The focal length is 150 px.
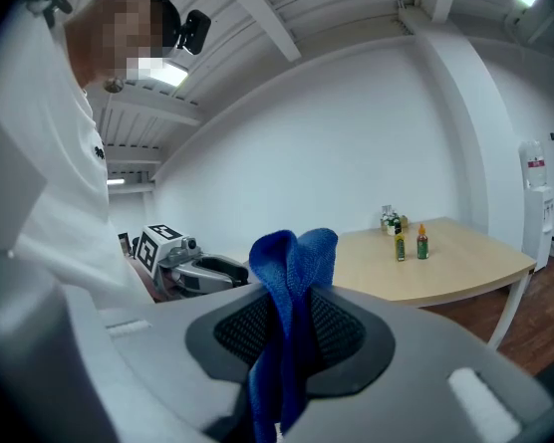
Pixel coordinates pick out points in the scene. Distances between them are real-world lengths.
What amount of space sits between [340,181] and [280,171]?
65.0 cm

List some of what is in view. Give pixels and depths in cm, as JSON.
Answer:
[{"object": "dark-capped yellow-green bottle", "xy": [400, 242], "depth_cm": 58.9}, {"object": "shorter orange-capped bottle", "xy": [421, 240], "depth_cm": 52.4}, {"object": "blue cloth", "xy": [289, 285], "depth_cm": 9.3}]

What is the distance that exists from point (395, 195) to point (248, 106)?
77.82 inches

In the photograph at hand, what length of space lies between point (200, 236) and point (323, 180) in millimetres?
2304

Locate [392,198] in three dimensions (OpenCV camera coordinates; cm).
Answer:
(100.9, -18.9, 109.5)

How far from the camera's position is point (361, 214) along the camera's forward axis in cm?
126.4

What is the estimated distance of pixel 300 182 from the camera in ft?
4.926

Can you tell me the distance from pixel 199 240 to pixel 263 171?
183.7 cm

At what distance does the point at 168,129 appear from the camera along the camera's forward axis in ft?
7.417

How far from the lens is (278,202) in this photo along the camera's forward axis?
5.490 feet

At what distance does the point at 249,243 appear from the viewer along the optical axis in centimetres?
201.3

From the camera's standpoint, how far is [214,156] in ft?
6.784

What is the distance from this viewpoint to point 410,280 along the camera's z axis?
45.7 cm

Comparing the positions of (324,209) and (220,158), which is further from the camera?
(220,158)

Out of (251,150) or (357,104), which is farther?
(251,150)

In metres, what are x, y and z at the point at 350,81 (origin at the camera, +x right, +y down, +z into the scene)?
(0.686, -1.365, 1.001)

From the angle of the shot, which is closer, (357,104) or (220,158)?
(357,104)

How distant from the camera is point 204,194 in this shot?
233.9 cm
